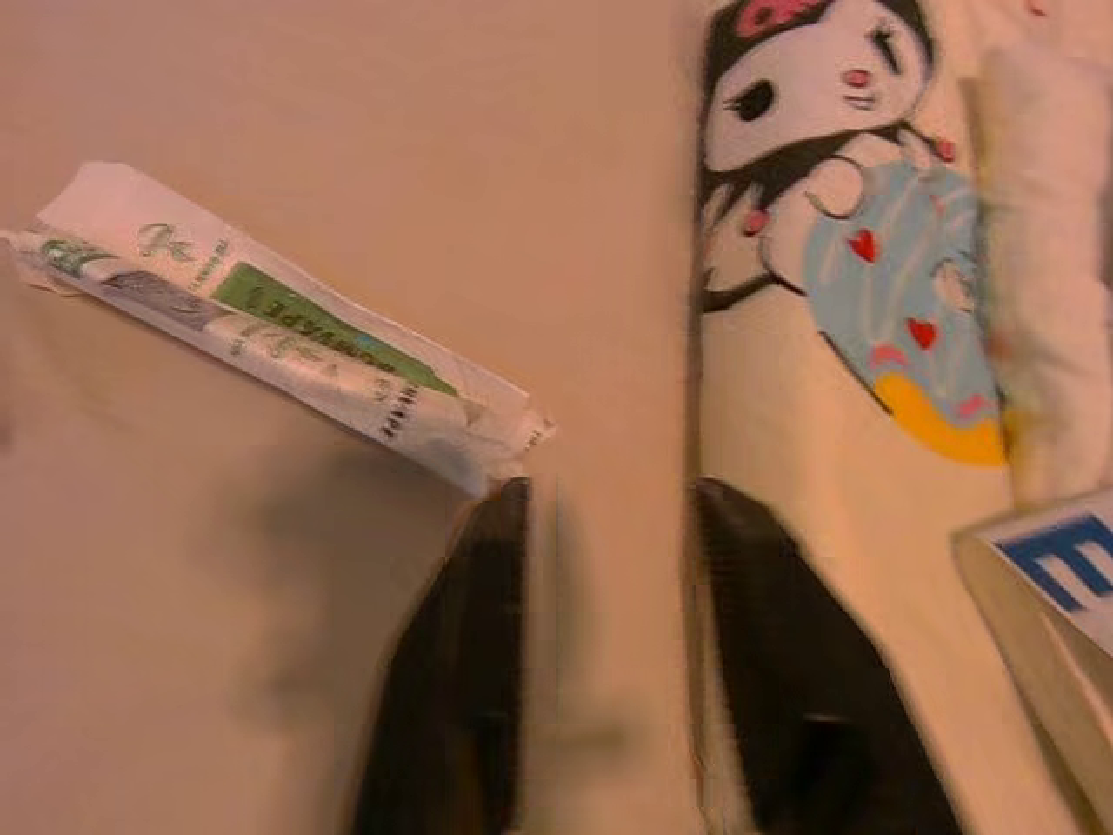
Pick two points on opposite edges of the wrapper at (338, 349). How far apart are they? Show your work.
Real size: about 15.6 cm
Edges: (43, 207), (535, 444)
Size in pixels = sqrt((535 - 43)^2 + (444 - 207)^2) = 546 px
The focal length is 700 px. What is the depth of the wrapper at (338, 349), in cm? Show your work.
Distance = focal length * real size / size in pixels = 700 * 15.6 / 546 = 20.0 cm
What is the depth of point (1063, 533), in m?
0.211
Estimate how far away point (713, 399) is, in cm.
23.0
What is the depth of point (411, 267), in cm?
23.3
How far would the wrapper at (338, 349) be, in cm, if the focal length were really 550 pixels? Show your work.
Distance = focal length * real size / size in pixels = 550 * 15.6 / 546 = 15.7 cm
